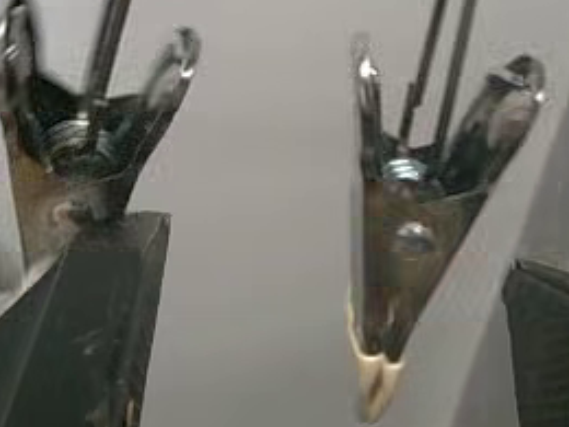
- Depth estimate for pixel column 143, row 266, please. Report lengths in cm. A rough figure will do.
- roughly 9 cm
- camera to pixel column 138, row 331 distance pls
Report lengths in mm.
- roughly 78 mm
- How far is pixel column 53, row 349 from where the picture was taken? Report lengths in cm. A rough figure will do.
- roughly 7 cm
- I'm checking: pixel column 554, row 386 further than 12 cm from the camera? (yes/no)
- no
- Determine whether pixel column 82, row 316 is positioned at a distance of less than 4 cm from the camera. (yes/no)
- no
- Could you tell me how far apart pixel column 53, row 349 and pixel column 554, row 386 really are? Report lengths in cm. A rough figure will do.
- roughly 5 cm
